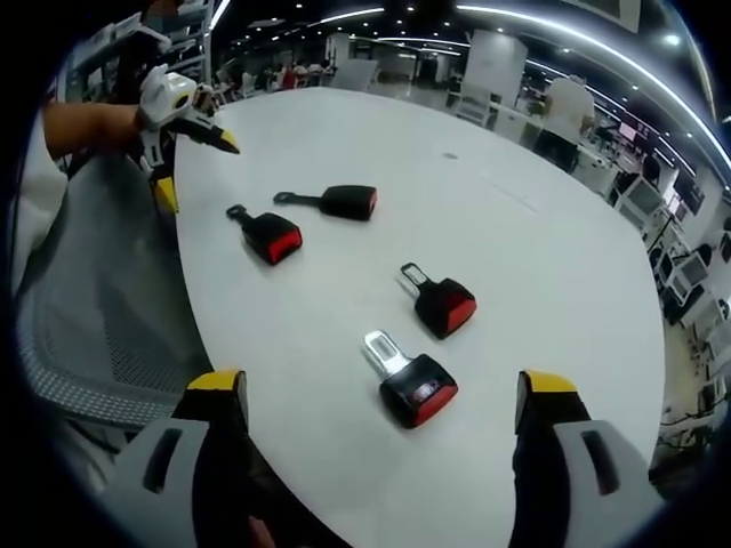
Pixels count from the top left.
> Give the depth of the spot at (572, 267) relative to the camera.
Depth: 14.2in.
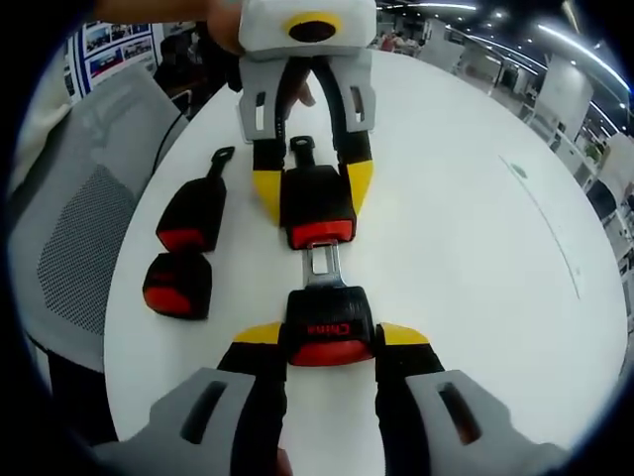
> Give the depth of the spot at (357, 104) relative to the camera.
Depth: 5.0in.
